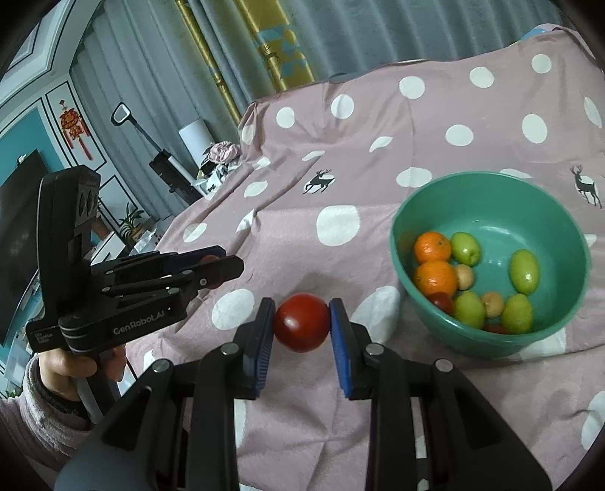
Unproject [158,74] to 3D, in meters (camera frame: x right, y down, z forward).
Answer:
(-0.953, -1.126, 0.970)

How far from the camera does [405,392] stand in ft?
0.173

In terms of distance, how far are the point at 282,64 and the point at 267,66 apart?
3.44 inches

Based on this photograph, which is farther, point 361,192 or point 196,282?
point 361,192

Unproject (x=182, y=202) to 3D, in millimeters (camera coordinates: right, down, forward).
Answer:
(-1085, -394, 1834)

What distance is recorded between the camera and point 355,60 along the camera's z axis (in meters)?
0.735

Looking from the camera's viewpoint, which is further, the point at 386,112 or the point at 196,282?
the point at 386,112

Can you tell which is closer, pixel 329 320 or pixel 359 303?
pixel 329 320

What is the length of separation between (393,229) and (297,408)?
177 mm

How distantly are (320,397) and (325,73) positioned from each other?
1.115m

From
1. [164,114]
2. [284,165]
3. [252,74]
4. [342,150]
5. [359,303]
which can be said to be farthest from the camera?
[164,114]

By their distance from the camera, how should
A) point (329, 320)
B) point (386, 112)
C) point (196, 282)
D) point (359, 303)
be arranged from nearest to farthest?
point (329, 320)
point (196, 282)
point (359, 303)
point (386, 112)

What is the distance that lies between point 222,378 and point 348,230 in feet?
0.955

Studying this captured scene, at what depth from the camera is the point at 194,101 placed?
1076 millimetres

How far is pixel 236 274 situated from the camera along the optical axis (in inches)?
6.85

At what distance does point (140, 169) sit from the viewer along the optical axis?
168.6 cm

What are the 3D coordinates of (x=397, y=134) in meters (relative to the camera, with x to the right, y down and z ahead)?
(0.226, -0.272, 0.482)

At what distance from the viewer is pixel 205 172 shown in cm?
84.7

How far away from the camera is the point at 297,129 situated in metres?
0.640

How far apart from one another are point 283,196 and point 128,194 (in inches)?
95.47

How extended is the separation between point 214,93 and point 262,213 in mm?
1150

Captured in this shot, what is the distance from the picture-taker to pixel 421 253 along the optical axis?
0.726 feet

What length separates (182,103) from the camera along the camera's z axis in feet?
3.643
